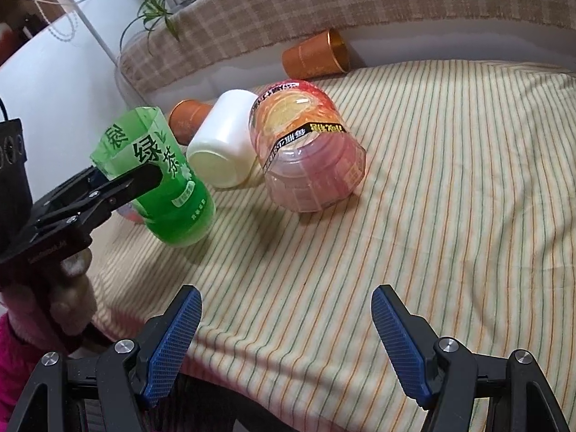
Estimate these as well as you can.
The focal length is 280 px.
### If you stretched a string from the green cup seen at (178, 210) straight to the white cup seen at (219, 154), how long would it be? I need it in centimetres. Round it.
8 centimetres

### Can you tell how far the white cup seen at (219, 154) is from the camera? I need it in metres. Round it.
0.26 metres

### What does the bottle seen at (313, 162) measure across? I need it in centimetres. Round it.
7 centimetres

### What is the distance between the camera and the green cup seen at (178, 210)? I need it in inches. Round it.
8 inches

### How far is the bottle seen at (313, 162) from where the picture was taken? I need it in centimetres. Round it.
19 centimetres

